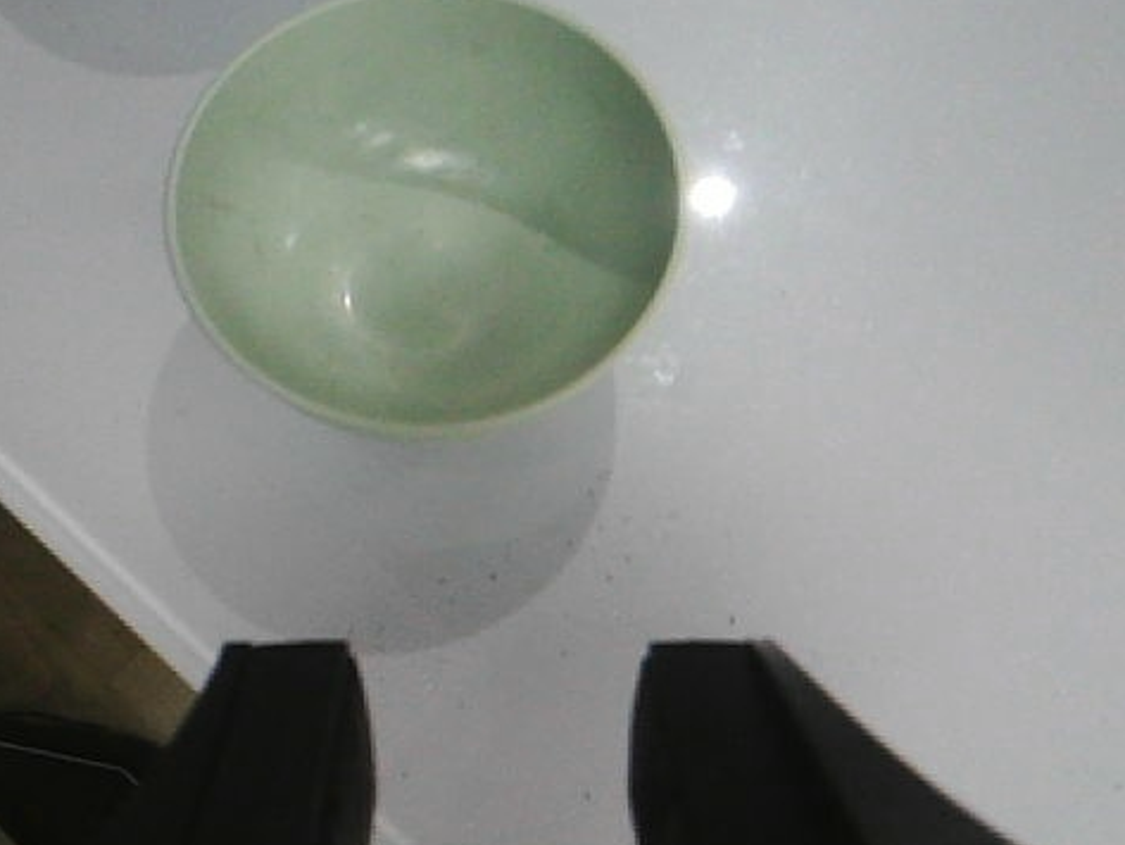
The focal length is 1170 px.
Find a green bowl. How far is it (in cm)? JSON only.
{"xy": [424, 210], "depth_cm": 35.7}
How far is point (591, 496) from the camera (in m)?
0.33
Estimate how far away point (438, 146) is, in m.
0.35
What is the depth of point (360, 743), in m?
0.11
